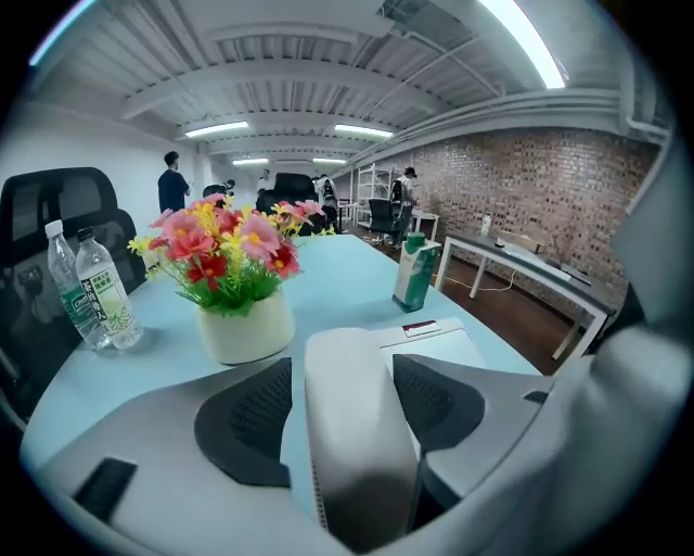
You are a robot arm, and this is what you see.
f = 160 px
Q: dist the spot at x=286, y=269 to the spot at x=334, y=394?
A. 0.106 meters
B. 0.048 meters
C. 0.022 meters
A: A
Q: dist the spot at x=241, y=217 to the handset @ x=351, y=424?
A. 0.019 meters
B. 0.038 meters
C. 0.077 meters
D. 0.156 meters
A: D
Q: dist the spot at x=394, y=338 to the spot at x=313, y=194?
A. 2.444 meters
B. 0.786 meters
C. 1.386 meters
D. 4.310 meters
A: C
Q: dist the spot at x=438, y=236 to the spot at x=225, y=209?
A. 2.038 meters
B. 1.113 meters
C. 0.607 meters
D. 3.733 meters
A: D
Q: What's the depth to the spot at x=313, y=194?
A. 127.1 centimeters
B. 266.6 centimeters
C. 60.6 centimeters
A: A
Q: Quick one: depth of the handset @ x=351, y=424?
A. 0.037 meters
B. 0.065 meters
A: B
